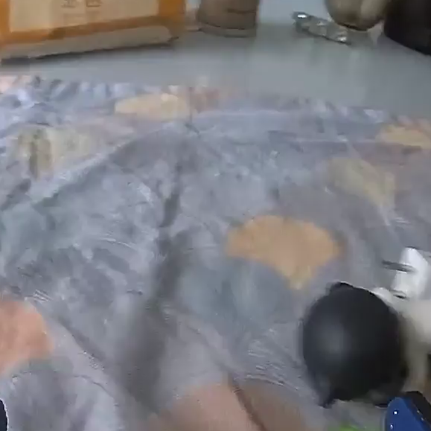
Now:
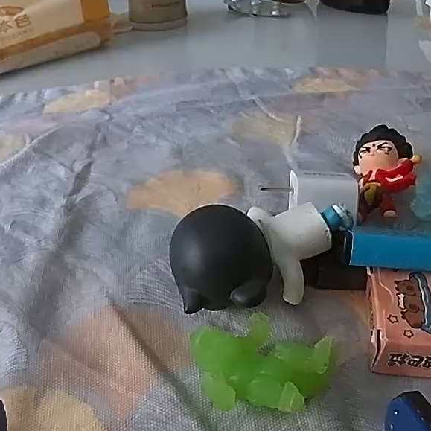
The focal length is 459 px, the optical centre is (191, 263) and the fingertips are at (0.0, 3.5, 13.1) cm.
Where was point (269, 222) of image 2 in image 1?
[400, 308]
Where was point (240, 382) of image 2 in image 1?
out of view
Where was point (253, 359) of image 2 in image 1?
out of view
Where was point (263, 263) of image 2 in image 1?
[397, 357]
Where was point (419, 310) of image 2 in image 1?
out of view
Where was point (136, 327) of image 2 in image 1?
[256, 409]
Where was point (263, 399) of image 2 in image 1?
out of view
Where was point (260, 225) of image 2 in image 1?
[394, 313]
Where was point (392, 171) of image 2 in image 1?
out of view
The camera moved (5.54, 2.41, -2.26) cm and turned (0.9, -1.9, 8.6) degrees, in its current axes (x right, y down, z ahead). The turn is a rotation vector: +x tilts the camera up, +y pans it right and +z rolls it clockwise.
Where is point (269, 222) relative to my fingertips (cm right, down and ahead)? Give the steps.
Same point in image 1: (400, 308)
Lens distortion: too large to triangulate
Estimated depth ≈ 17.3 cm
Right of the camera = (x − centre x) × depth ÷ focal length = (269 − 191) × 17.3 ÷ 459 = 2.9 cm
Down from the camera = (y − centre y) × depth ÷ focal length = (222 − 263) × 17.3 ÷ 459 = -1.5 cm
Offset = (right, down, depth) − fingertips = (2.9, -1.5, 17.3) − (0.0, 3.5, 13.1) = (2.9, -5.0, 4.2) cm
Between the fingers? no
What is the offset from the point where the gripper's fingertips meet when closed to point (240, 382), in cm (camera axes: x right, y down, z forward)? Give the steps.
Same point in image 1: out of view, so can't triangulate
Estimated depth ≈ 13.9 cm
Right of the camera = (x − centre x) × depth ÷ focal length = (240 − 191) × 13.9 ÷ 459 = 1.5 cm
Down from the camera = (y − centre y) × depth ÷ focal length = (382 − 263) × 13.9 ÷ 459 = 3.6 cm
Offset = (right, down, depth) − fingertips = (1.5, 3.6, 13.9) − (0.0, 3.5, 13.1) = (1.5, 0.1, 0.8) cm
Between the fingers? maybe
